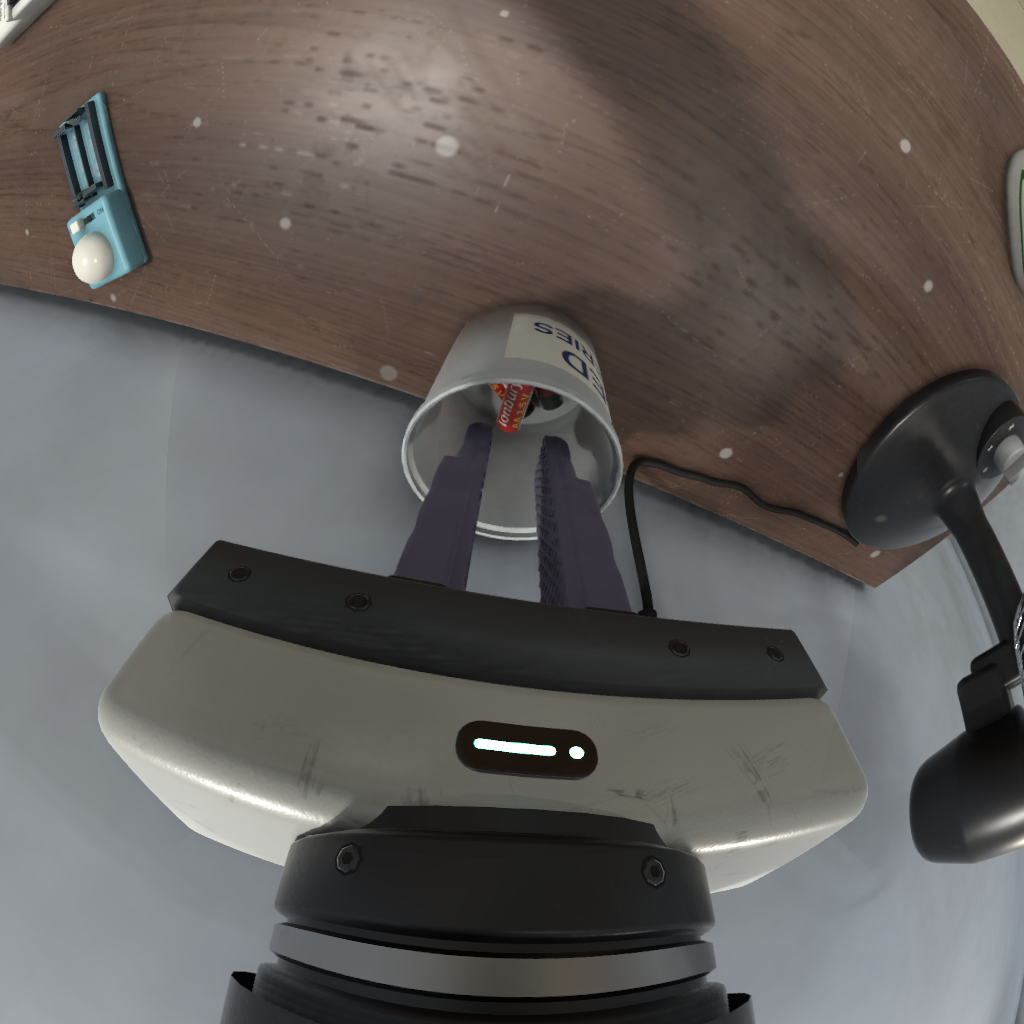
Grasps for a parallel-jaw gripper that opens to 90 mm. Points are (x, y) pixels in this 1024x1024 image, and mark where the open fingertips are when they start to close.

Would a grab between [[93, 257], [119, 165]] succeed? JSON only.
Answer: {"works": true}

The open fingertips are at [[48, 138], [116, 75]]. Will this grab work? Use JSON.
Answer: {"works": false, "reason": "slips"}

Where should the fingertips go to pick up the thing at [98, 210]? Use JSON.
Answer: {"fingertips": [[72, 208], [126, 170]]}

